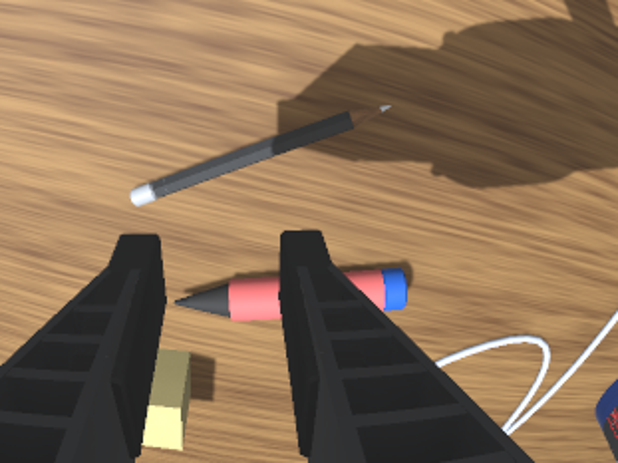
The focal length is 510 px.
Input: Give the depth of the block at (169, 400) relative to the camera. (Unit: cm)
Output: roughly 21.0 cm
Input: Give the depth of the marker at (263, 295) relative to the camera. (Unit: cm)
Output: roughly 20.0 cm
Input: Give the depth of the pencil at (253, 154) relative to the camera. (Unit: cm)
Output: roughly 17.5 cm
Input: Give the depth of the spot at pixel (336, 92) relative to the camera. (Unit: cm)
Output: roughly 17.2 cm
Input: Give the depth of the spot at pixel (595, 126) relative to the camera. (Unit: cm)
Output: roughly 18.5 cm
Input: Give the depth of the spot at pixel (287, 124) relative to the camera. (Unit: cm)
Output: roughly 17.7 cm
